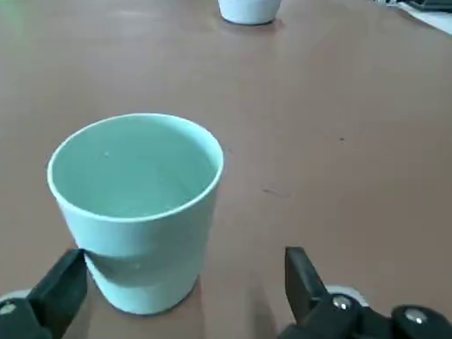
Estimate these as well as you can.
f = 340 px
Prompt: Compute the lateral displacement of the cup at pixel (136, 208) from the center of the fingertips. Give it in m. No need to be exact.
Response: From here, 0.03 meters to the left.

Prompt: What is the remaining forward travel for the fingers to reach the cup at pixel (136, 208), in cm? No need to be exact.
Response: Approximately 4 centimeters.

